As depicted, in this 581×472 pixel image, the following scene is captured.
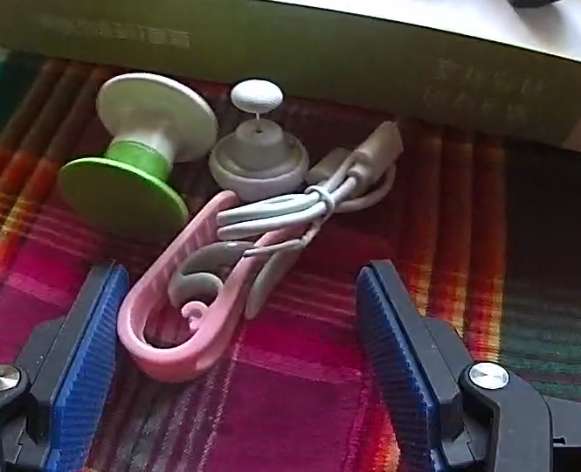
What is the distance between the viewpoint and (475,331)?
0.425 feet

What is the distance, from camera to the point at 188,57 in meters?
0.158

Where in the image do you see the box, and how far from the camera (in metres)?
(330,41), 0.140 metres

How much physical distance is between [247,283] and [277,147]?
0.036 metres

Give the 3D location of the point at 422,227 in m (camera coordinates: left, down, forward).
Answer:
(-0.036, -0.002, 0.144)

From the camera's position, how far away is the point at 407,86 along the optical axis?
0.149 metres

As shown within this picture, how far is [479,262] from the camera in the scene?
0.139 m

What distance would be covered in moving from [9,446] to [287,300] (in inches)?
3.08

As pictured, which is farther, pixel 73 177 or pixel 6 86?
pixel 6 86

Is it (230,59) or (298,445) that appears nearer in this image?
(298,445)

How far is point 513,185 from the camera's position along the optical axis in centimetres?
15.2

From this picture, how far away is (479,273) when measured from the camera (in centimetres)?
13.8

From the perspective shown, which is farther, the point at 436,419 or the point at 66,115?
the point at 66,115

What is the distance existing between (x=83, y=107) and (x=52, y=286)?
2.52 inches

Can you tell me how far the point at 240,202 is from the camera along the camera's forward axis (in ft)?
0.441

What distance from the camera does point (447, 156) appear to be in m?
0.156

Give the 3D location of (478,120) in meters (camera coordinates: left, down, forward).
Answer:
(-0.057, -0.033, 0.154)

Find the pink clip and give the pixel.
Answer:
(186,321)

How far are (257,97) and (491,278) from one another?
77mm
